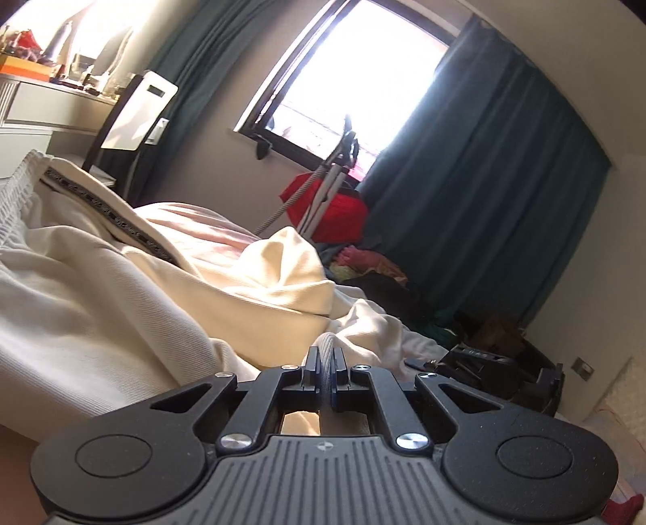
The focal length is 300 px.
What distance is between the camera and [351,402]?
99 mm

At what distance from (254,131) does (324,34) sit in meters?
0.804

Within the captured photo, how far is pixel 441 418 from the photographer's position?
72mm

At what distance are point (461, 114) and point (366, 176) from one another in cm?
70.4

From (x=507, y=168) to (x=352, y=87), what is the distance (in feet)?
3.528

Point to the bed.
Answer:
(189, 222)

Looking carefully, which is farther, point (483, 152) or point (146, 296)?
point (483, 152)

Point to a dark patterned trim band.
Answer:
[109,214]

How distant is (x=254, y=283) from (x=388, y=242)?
53.38 inches

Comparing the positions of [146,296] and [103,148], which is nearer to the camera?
[146,296]

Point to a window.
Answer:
[347,81]

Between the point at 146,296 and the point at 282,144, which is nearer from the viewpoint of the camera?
the point at 146,296

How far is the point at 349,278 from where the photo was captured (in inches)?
54.05

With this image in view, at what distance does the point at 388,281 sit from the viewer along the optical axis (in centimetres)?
123.4

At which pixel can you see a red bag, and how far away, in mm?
[334,210], 1321 mm

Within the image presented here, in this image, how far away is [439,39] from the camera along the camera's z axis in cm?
139.1

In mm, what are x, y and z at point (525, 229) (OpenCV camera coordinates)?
(1308, -342, 1640)

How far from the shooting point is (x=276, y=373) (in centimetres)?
9.9

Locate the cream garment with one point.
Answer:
[121,307]

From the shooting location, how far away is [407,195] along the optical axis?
156.0 centimetres

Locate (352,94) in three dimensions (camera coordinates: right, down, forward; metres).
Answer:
(0.163, -1.138, 1.575)

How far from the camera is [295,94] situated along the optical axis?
1586 millimetres
